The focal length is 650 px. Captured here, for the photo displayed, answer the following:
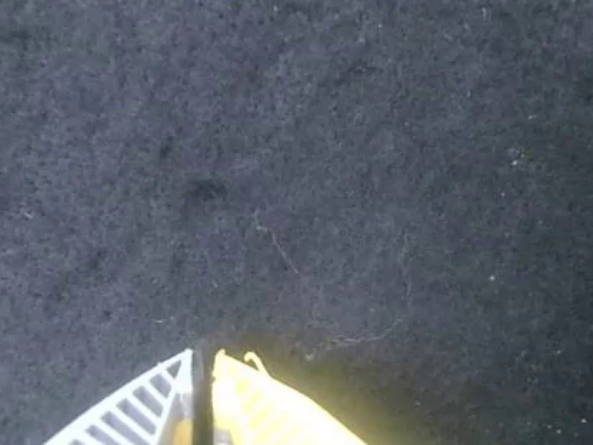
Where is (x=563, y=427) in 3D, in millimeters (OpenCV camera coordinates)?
(57, 44, 140)

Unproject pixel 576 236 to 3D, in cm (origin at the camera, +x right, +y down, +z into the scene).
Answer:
(6.1, 0.3, 14.5)

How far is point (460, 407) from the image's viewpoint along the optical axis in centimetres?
13.9

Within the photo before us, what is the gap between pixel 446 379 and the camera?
14.0 cm

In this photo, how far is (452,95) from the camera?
0.484 feet

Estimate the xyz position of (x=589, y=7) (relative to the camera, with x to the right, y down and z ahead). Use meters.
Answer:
(0.066, -0.048, 0.151)

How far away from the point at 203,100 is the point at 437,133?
5.3 cm

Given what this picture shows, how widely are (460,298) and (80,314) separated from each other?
83 millimetres

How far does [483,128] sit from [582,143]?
0.02 m

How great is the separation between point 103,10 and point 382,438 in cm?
11.2

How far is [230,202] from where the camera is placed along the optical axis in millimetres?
143

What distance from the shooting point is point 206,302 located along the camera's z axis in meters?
0.14

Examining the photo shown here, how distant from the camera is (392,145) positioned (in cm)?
14.6

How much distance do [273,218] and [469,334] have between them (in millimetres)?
49

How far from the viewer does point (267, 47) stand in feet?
0.48

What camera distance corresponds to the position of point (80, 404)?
5.37 inches

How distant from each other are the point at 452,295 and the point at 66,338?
8.4 centimetres

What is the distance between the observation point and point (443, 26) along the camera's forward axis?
0.490 ft
